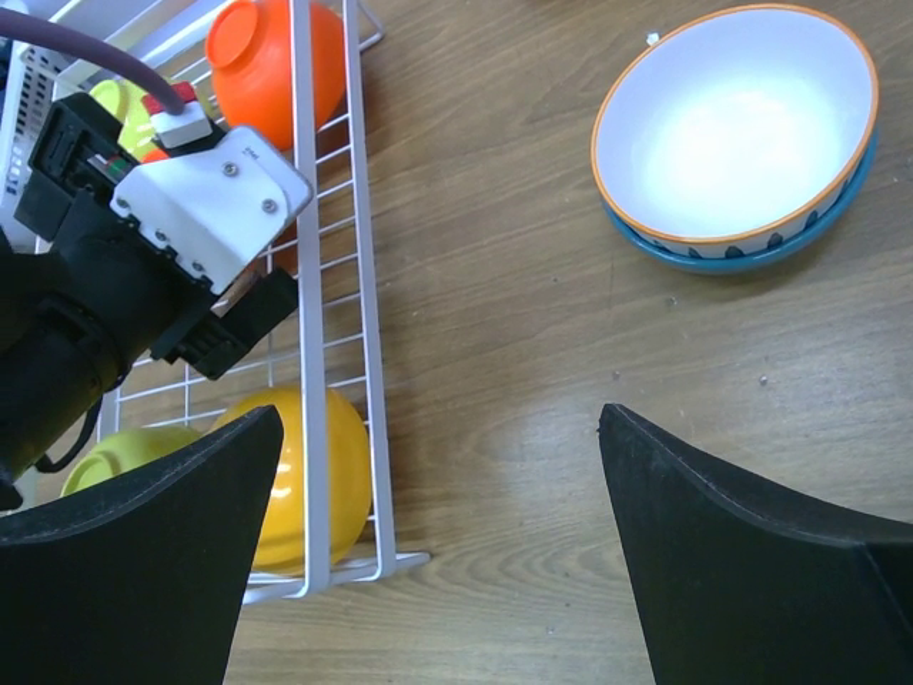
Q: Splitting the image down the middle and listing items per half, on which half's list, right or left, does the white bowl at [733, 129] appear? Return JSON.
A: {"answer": "right"}
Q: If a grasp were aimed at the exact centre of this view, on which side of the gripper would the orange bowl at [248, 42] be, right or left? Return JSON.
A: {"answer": "left"}
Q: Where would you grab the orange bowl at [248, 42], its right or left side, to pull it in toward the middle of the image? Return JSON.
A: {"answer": "right"}
